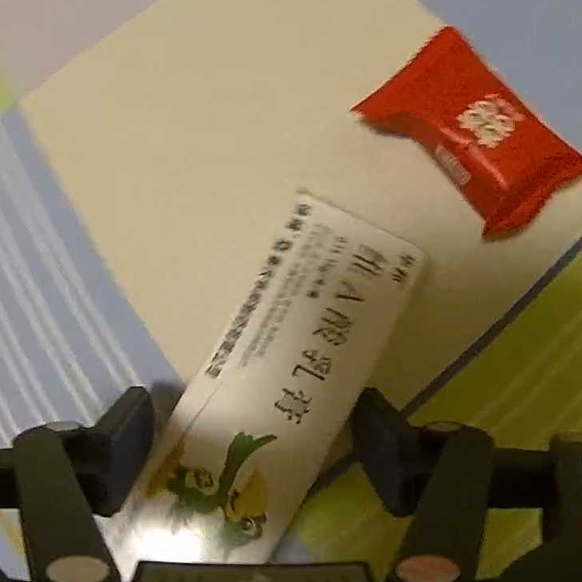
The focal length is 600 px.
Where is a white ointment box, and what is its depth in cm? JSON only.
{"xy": [284, 380], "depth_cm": 13.8}
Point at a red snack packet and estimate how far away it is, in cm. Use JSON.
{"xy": [477, 131], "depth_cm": 15.9}
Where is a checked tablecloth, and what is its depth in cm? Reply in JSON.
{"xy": [124, 83], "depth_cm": 20.8}
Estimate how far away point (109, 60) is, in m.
0.212
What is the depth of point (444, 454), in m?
0.091
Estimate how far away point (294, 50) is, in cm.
20.4
